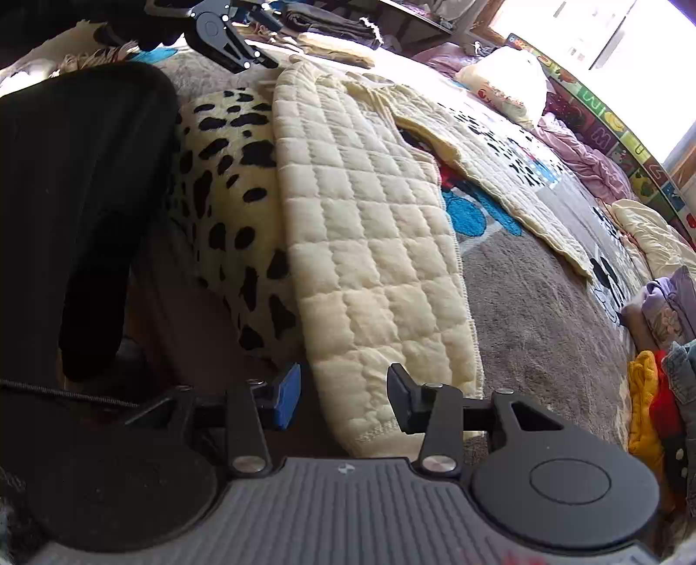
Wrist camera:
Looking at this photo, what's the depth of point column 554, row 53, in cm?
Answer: That's 113.5 cm.
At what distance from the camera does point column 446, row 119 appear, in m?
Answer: Approximately 0.472 m.
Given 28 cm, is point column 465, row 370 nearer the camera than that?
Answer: yes
